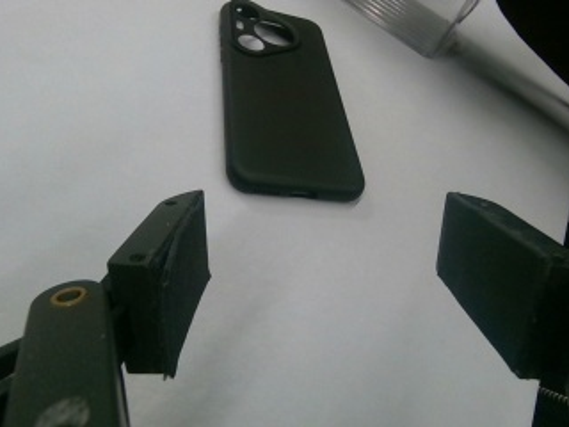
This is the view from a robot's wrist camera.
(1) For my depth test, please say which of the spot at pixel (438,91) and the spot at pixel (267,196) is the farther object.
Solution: The spot at pixel (438,91)
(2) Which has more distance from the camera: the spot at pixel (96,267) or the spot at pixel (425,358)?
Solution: The spot at pixel (425,358)
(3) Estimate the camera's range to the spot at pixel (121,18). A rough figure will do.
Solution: 0.24 m
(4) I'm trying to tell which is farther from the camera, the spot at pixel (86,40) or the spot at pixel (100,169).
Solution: The spot at pixel (86,40)
